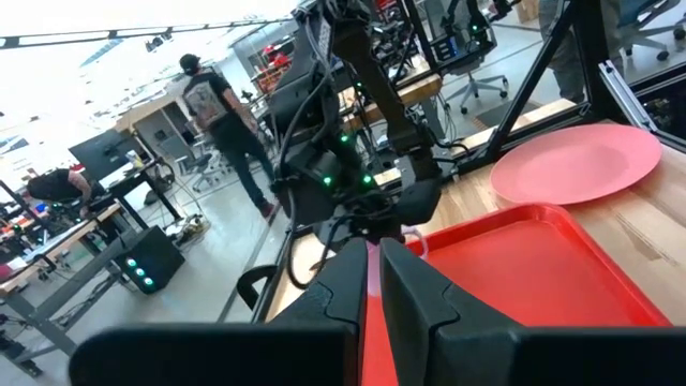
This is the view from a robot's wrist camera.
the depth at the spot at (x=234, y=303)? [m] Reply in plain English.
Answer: The spot at (x=234, y=303) is at a depth of 2.46 m.
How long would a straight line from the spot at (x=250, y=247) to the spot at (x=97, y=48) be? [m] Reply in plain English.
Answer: The Euclidean distance from the spot at (x=250, y=247) to the spot at (x=97, y=48) measures 3.70 m.
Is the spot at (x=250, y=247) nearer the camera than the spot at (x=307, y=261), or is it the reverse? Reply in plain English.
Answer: Weighing the spot at (x=250, y=247) against the spot at (x=307, y=261) for camera distance, the nearer is the spot at (x=307, y=261).
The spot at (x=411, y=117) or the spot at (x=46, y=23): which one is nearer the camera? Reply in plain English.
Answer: When the spot at (x=411, y=117) and the spot at (x=46, y=23) are compared by distance to the camera, the closer is the spot at (x=411, y=117).
